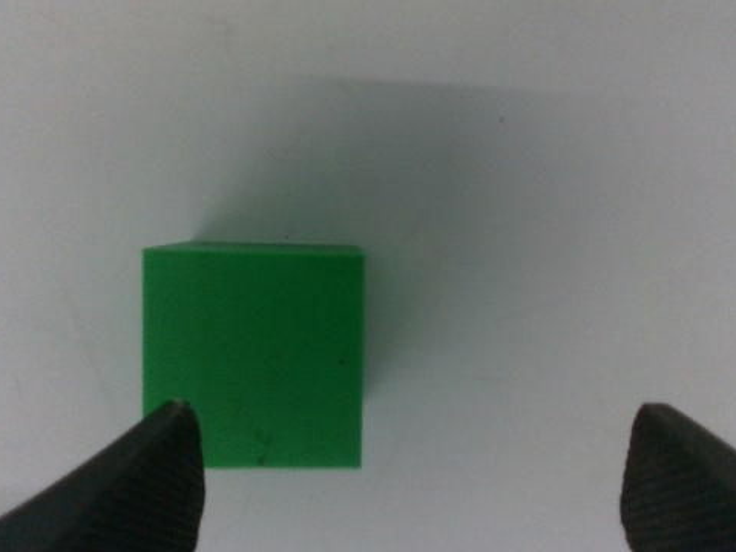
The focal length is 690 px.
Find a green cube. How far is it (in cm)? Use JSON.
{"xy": [253, 305], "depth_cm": 15.5}
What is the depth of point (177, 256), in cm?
15.3
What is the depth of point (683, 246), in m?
0.21
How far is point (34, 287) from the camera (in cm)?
19.9
